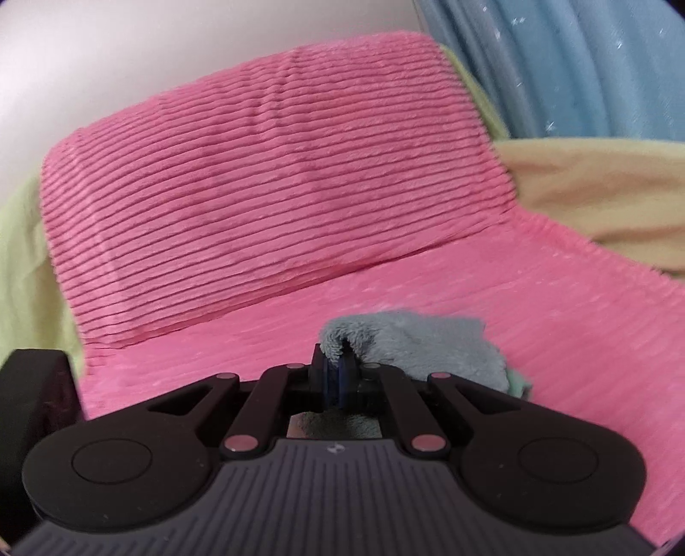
* **range to the spot at (361, 59):** 501 millimetres
* **depth of the spot at (99, 316):** 442 millimetres
* **lens-to-spot at (220, 87) distance:** 464 millimetres
